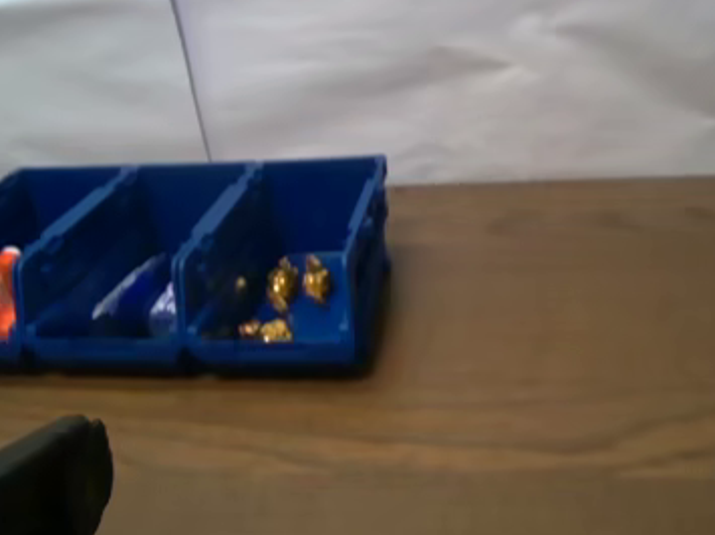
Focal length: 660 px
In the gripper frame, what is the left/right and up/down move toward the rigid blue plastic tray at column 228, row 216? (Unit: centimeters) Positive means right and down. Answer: (-12.9, 12.1)
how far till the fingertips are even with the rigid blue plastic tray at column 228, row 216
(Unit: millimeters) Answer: 293
